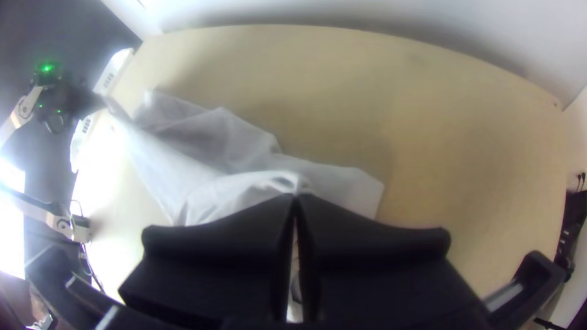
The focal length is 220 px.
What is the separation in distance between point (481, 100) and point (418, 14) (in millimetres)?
315

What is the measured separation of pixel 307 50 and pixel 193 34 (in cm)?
35.7

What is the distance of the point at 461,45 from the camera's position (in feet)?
1.23

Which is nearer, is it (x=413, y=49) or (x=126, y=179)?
(x=413, y=49)

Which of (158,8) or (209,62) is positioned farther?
(158,8)

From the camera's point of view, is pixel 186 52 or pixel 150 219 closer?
pixel 150 219

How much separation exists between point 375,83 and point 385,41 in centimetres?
8.7

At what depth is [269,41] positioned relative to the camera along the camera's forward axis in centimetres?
35.5

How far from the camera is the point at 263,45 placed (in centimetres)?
35.6

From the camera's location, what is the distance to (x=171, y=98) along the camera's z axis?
0.40 meters

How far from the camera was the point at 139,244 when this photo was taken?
32.9 cm

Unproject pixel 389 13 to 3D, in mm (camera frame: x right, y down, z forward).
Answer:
(239, -369, 412)

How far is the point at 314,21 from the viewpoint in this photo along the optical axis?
0.56 meters

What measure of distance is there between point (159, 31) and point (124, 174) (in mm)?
1099

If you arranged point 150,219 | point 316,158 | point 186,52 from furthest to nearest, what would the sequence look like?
point 186,52 → point 150,219 → point 316,158

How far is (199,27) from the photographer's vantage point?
2.656ft

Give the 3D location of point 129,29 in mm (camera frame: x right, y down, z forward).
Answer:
(-1288, -991, 1098)

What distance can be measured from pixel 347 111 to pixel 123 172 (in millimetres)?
488

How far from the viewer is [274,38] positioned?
0.35m

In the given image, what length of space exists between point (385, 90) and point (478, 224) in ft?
0.70

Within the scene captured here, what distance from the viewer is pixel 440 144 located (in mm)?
222

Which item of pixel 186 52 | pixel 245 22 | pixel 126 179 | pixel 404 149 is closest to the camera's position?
pixel 404 149

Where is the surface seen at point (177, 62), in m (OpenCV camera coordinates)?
(-0.284, -0.240, 0.440)
